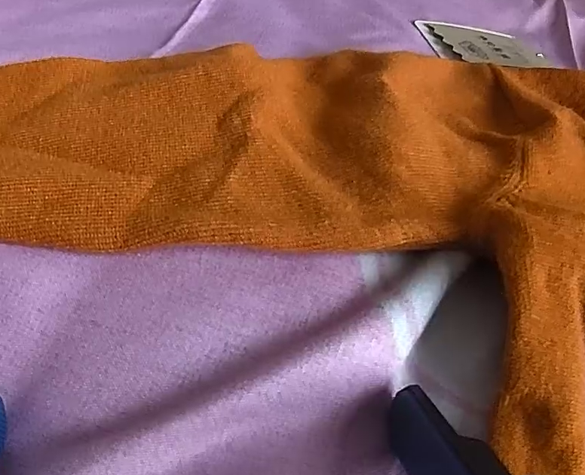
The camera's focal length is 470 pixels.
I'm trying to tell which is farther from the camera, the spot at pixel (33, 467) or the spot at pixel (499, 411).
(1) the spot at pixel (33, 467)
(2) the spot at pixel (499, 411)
2
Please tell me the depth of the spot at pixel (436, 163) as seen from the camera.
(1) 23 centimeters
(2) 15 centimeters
2
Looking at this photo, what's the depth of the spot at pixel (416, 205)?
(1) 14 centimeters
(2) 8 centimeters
1
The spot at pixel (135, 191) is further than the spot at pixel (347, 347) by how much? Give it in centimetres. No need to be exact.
3 centimeters
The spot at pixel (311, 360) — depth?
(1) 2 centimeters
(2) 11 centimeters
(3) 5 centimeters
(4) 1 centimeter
2
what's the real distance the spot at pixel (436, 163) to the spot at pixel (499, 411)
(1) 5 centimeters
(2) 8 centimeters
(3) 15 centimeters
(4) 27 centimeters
2
